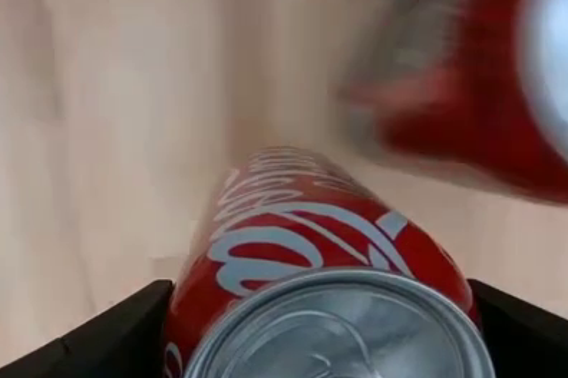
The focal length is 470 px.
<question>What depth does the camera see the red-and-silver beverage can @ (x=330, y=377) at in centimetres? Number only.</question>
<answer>8</answer>
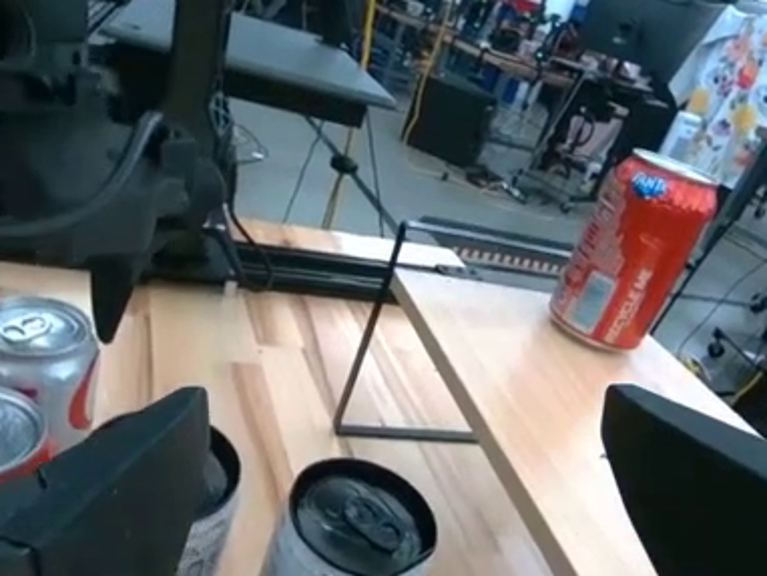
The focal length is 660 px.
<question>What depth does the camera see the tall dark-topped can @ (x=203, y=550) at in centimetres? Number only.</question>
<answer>22</answer>
